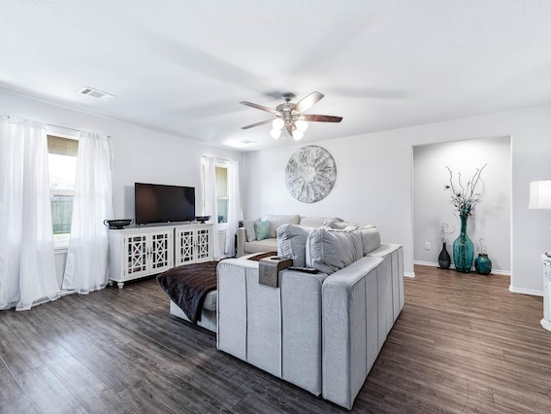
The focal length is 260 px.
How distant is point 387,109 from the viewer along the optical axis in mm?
3468

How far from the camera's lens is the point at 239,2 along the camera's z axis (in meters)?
1.66

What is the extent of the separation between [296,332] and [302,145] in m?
4.27

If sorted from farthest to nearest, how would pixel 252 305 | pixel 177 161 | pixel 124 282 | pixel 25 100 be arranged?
pixel 177 161, pixel 124 282, pixel 25 100, pixel 252 305

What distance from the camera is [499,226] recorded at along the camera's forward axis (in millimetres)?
4416

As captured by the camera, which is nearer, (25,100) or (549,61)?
(549,61)

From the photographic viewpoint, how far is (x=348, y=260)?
191cm

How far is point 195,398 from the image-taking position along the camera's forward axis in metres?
1.61

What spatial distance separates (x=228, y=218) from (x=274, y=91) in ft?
11.3

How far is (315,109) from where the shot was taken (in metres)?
3.47

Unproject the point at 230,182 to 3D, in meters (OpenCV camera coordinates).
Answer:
(-1.01, -0.56, 5.89)

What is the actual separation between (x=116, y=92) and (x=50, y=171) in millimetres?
1487

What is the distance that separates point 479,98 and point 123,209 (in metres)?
5.14

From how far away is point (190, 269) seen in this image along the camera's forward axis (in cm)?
279

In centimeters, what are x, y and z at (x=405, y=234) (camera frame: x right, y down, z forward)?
(216, 46, 428)

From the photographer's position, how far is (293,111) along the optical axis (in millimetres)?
2869

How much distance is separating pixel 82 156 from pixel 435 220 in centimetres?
591

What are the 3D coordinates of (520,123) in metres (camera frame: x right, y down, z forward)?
(3.29, -1.11, 3.46)

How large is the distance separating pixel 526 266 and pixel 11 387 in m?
5.33

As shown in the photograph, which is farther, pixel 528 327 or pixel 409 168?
pixel 409 168

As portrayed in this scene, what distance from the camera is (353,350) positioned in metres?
1.50

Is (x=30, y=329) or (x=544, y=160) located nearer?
(x=30, y=329)

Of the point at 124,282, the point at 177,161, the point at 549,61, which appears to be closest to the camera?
the point at 549,61
